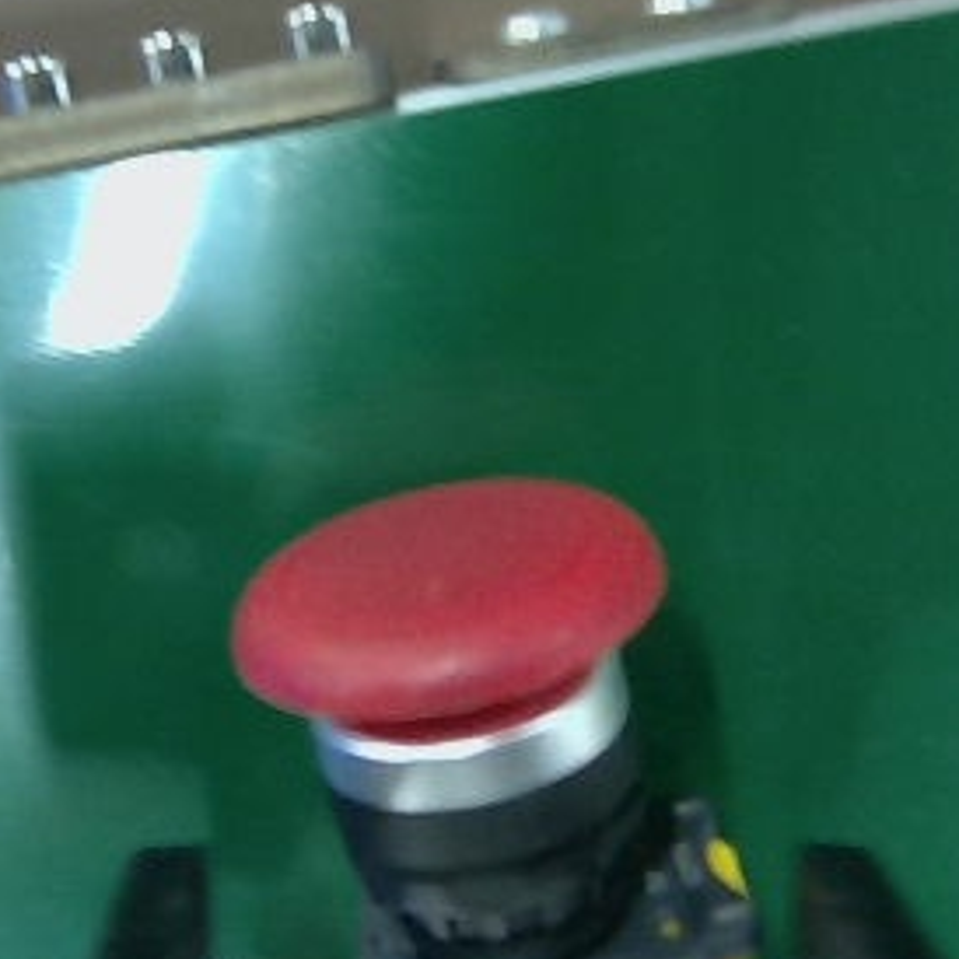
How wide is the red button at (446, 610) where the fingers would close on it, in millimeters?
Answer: Approximately 25 millimeters
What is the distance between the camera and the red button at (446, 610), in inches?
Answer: Approximately 5.9 inches
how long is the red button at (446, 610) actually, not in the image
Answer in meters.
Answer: Approximately 0.042 meters
